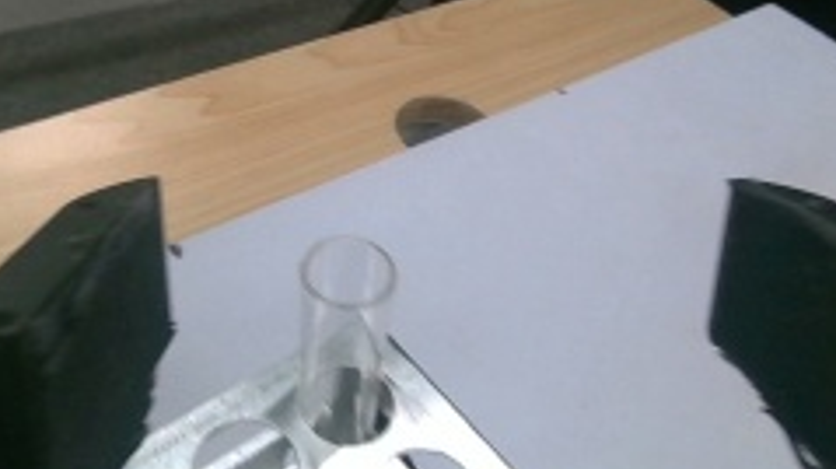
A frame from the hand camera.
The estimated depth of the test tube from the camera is 12.7 cm.
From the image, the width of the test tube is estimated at 1.4 cm.
